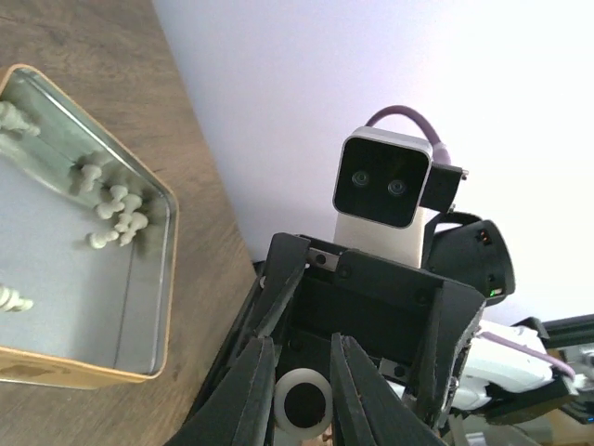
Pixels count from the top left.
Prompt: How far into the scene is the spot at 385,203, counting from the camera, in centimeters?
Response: 18.2 cm

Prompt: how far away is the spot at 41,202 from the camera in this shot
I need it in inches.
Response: 11.3 in

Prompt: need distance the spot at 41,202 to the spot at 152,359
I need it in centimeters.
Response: 15.5 cm

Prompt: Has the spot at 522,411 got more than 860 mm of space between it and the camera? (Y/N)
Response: N

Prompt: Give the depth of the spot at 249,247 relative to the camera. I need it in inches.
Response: 28.9 in

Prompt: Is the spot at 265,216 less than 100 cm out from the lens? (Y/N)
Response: Y

